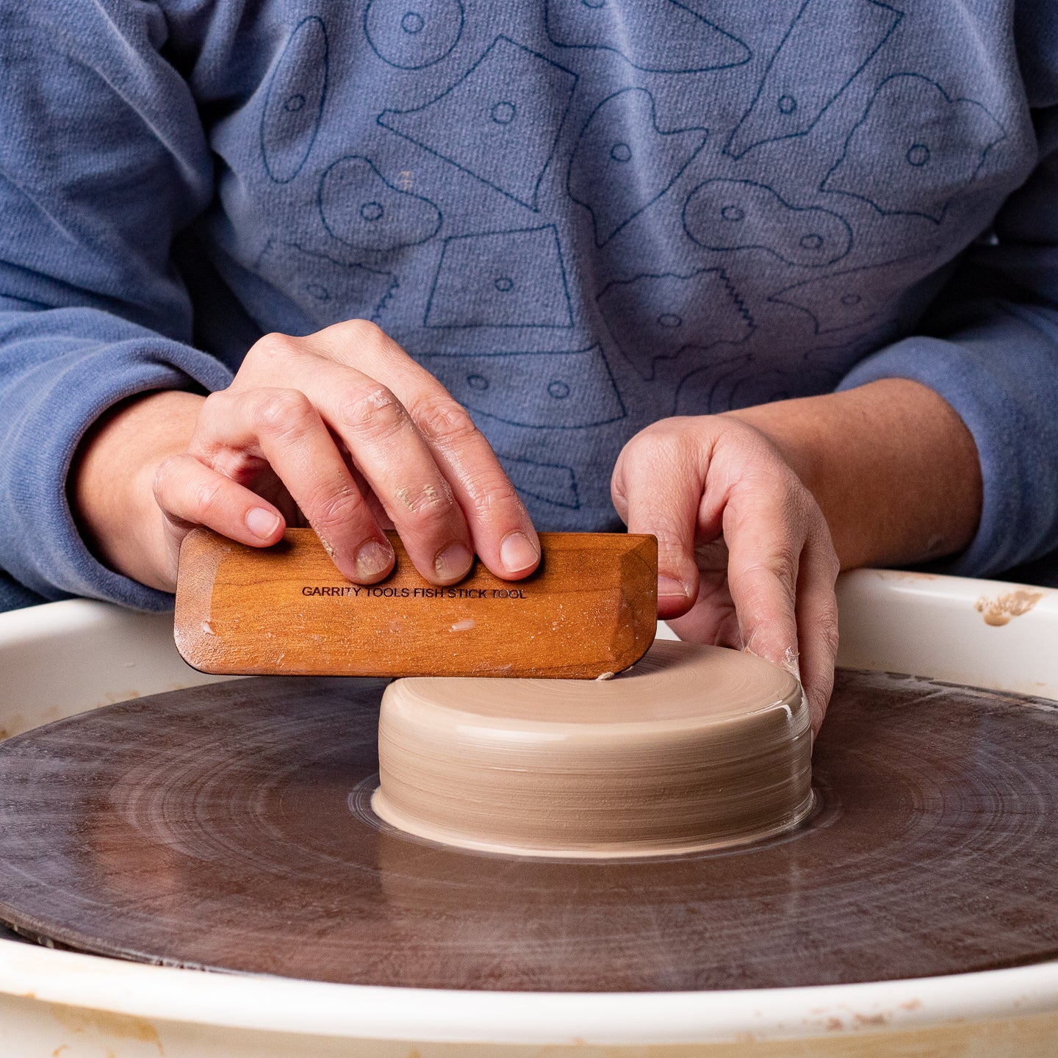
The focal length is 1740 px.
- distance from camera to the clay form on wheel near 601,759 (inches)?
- About 20 inches.
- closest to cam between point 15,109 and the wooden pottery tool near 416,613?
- The wooden pottery tool near 416,613.
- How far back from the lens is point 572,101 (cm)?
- About 74 centimeters.
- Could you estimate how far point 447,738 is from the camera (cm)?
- About 52 centimeters.
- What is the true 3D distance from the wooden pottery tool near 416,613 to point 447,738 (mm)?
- About 54 millimeters.
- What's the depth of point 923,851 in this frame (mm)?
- About 507 millimeters.
